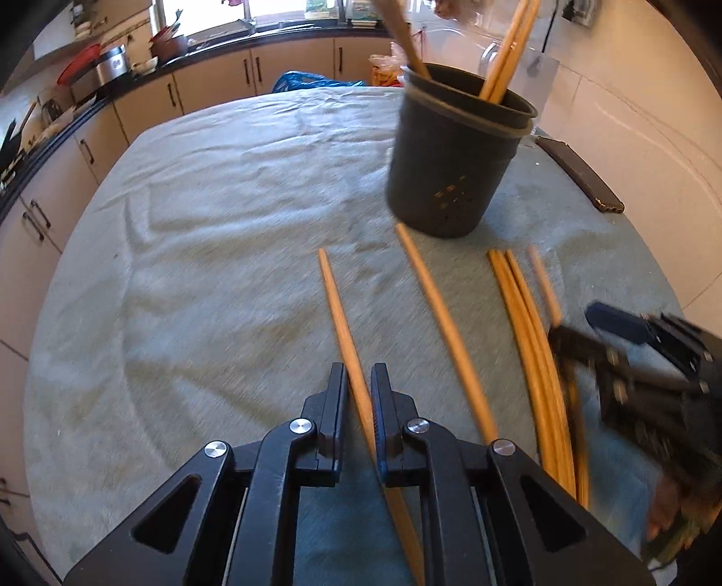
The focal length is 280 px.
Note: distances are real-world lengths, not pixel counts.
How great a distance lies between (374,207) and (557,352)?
158 mm

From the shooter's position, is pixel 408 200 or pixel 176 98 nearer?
pixel 408 200

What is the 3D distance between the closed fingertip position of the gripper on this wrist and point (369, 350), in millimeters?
13

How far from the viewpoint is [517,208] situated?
209mm

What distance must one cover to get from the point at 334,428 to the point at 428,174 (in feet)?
0.453

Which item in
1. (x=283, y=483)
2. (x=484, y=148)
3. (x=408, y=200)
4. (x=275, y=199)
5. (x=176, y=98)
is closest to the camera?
(x=283, y=483)

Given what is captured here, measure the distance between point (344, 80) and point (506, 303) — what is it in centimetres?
134.3

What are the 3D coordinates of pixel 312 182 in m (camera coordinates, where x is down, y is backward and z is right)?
(-0.094, -0.206, -0.037)

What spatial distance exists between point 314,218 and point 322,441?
0.483ft

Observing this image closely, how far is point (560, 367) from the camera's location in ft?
0.433

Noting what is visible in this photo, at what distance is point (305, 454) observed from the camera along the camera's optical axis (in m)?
0.072

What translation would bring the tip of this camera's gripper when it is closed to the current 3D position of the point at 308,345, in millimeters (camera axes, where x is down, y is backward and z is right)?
(-12, -6, -25)

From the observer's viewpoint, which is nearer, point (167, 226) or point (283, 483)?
point (283, 483)

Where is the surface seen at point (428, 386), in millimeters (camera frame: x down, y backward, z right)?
(42, -129, 34)

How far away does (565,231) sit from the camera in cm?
20.1

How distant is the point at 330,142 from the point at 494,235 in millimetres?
180

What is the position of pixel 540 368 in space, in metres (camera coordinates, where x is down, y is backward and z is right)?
(0.039, -0.129, 0.102)

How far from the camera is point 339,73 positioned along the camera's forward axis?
958mm

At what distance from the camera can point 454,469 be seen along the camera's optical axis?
0.060 metres

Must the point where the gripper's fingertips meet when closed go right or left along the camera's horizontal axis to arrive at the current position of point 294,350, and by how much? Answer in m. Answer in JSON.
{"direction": "left", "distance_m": 0.032}

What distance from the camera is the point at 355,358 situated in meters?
0.133

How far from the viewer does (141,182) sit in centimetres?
21.4

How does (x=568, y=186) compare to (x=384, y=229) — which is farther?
(x=568, y=186)

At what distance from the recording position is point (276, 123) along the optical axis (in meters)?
0.271

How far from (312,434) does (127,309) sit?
157 mm

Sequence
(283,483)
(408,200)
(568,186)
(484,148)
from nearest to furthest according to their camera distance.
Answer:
(283,483) → (484,148) → (408,200) → (568,186)

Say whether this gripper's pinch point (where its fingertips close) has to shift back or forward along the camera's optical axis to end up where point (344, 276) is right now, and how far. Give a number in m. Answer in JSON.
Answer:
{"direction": "forward", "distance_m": 0.029}
